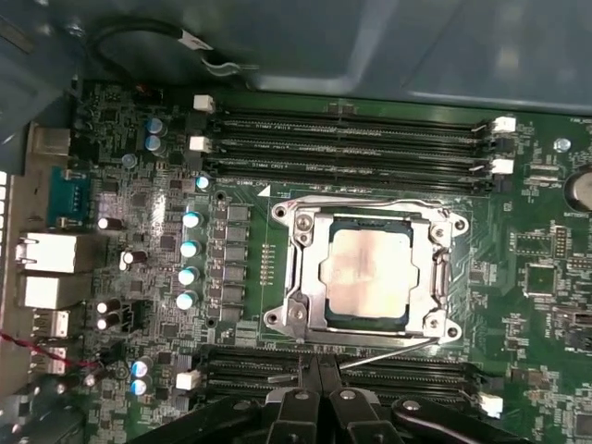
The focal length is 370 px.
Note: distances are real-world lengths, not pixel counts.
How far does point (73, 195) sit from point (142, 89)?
64 millimetres

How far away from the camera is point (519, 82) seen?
0.543 ft

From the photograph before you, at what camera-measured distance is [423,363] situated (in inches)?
7.41

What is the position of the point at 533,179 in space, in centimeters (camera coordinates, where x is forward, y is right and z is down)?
(19.2, 12.7, -2.4)

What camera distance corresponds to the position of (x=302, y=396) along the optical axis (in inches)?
4.27

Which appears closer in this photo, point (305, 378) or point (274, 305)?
point (305, 378)

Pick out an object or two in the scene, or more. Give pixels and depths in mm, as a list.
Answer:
- socket (370, 272): 183 mm
- motherboard (251, 278): 191 mm

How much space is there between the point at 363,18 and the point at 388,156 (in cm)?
7.6

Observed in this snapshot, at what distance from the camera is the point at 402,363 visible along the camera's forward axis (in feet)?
0.616

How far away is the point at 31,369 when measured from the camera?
0.175 m

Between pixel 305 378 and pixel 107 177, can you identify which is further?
pixel 107 177

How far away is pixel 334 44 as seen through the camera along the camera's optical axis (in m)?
0.149

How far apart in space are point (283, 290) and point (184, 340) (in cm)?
5.8

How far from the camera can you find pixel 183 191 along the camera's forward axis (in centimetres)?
19.0

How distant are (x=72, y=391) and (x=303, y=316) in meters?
0.128

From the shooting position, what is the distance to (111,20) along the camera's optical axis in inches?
5.28

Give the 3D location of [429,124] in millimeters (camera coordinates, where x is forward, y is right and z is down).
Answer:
(189, 70, -53)

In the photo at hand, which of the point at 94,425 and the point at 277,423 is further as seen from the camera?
the point at 94,425
